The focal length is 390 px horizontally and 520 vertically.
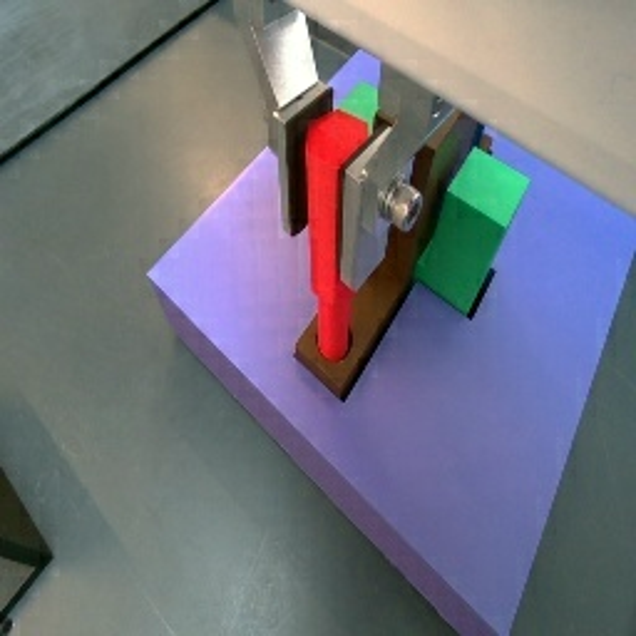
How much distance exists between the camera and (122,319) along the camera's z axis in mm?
286

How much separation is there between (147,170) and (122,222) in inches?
1.92

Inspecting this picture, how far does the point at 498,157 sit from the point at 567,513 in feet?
0.586

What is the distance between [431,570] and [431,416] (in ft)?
0.175

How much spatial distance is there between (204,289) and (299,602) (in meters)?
0.143

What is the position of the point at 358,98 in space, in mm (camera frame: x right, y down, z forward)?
(27, -92, 215)

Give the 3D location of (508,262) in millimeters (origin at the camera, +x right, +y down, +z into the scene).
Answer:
(120, -25, 235)

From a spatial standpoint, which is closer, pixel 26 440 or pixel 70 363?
pixel 26 440

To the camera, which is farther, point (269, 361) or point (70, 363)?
point (70, 363)

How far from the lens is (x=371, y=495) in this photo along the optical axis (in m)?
0.180

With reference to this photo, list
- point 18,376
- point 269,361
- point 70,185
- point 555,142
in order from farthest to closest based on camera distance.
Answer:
point 70,185
point 18,376
point 269,361
point 555,142

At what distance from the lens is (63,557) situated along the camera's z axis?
0.726 feet

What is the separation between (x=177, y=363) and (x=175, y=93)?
23.8 centimetres

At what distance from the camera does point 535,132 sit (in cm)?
6.3

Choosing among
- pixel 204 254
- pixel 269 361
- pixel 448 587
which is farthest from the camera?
pixel 204 254

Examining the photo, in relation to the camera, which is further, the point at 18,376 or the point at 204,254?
the point at 18,376

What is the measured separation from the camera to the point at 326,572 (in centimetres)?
21.6

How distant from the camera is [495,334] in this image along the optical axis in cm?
21.5

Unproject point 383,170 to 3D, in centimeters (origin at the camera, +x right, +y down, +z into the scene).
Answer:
(2.1, -3.2, 11.2)

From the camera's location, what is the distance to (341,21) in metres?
0.081

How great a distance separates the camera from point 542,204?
9.99 inches

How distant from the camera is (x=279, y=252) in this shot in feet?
0.790

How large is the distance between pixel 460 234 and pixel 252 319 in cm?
11.6
